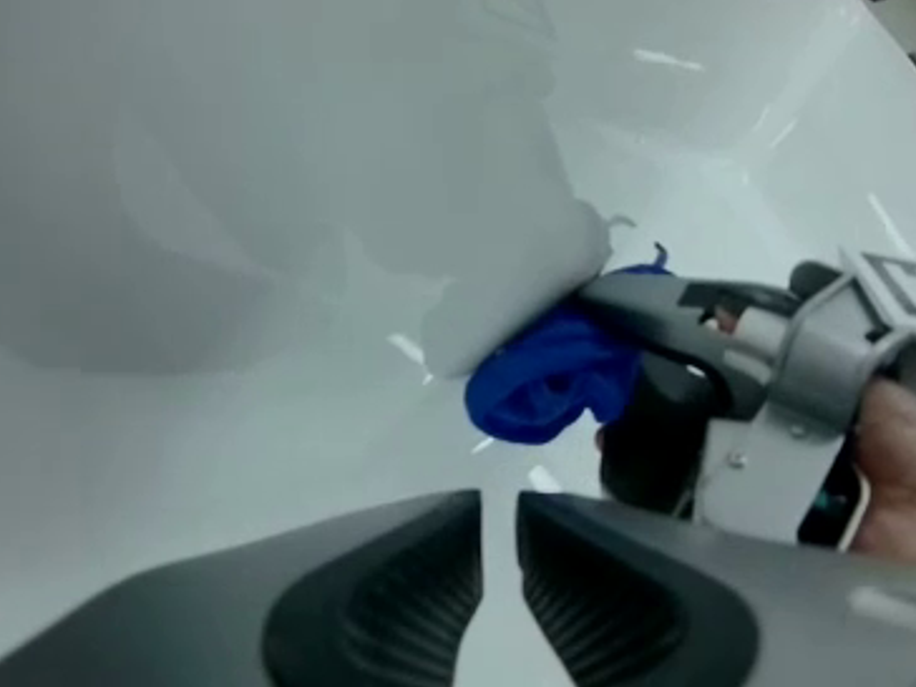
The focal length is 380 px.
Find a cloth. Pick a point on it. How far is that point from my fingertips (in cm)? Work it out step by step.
Where the fingertips would meet: at (518, 483), depth ≈ 11.0 cm
Cloth: at (549, 376), depth ≈ 17.9 cm
Forward = object depth − fingertip depth = 17.9 − 11.0 = 6.9 cm
Right of the fingertips ≈ 1.9 cm
Down from the fingertips ≈ -2.1 cm
Total distance = √(forward² + right² + down²) = √(6.9² + 1.9² + (-2.1)²) = 7.5 cm
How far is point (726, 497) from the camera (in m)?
0.100
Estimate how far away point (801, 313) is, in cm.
10.9
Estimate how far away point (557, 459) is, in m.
0.288
